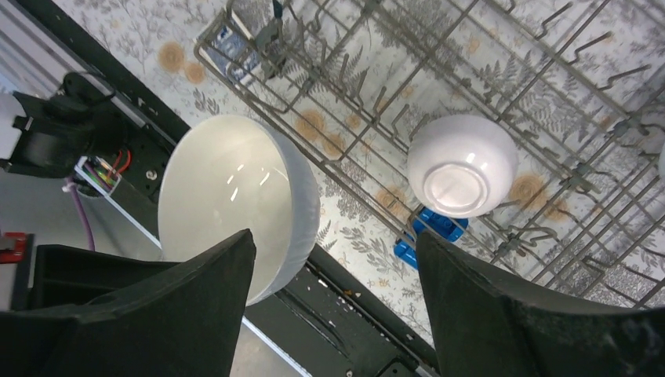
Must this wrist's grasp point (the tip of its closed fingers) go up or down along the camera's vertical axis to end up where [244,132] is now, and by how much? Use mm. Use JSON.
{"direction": "up", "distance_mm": 58}

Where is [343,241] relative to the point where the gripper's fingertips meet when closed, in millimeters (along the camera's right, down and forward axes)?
(12, 48, 315)

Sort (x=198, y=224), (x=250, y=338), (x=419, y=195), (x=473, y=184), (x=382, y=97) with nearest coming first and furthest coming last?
(x=198, y=224) < (x=473, y=184) < (x=419, y=195) < (x=382, y=97) < (x=250, y=338)

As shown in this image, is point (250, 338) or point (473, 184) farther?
point (250, 338)

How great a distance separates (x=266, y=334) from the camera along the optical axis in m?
0.49

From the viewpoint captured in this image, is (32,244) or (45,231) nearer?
(32,244)

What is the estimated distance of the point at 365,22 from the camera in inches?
16.86

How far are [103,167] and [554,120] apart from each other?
621 mm

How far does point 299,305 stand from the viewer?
1.579 ft

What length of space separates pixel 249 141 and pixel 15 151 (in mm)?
283

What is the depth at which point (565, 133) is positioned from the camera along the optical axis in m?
0.41

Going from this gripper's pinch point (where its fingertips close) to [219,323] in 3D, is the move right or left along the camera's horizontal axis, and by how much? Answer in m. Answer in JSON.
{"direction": "left", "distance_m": 0.035}

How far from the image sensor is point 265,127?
0.19 m

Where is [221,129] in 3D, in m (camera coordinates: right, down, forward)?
(-0.075, -0.041, 0.221)

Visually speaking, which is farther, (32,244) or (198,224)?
(198,224)

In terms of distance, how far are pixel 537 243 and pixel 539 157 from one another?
110 millimetres

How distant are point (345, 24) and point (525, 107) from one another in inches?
9.76

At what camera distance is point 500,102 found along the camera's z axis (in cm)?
42.0

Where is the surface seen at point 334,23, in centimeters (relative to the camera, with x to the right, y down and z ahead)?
(-0.2, -21.6, 43.3)

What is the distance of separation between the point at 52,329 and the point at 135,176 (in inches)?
19.89

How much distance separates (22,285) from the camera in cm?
14.6

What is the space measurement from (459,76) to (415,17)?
0.300 feet

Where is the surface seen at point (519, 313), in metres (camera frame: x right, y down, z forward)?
(0.035, 0.023, 0.064)

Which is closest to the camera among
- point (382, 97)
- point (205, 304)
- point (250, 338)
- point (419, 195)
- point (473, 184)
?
point (205, 304)

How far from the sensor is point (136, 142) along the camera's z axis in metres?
0.48

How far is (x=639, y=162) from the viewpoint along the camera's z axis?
0.41 meters

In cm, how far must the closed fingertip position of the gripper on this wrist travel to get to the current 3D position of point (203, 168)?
13.7
